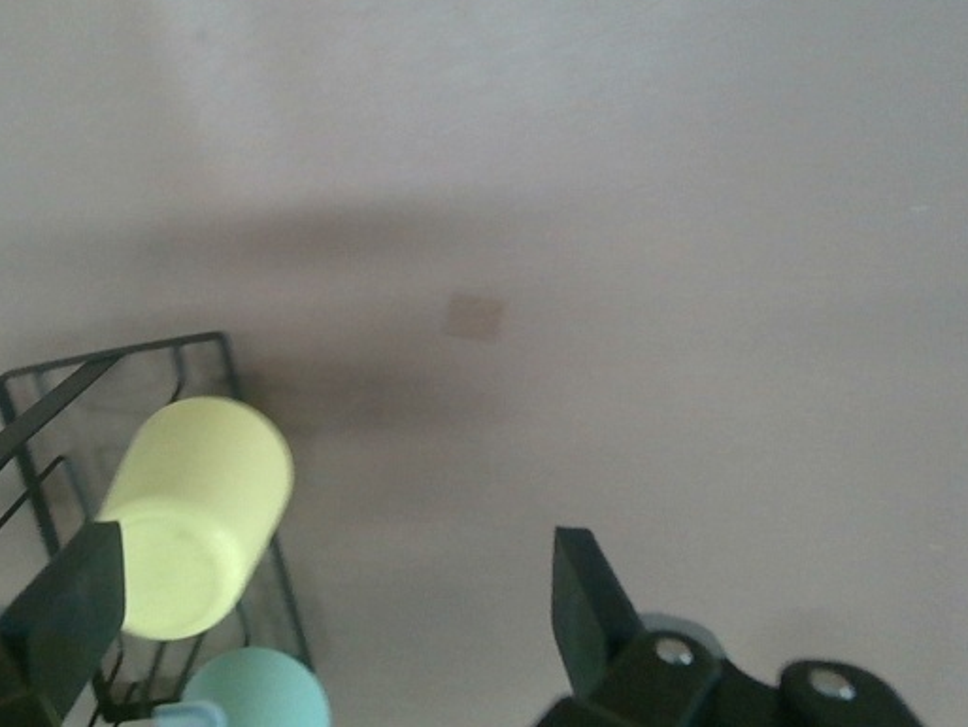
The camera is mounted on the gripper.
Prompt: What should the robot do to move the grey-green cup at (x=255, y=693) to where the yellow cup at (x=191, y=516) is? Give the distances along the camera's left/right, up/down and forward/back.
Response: 0.3 inches left, 4.2 inches up and 2.9 inches back

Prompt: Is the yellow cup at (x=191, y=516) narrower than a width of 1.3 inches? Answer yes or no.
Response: no

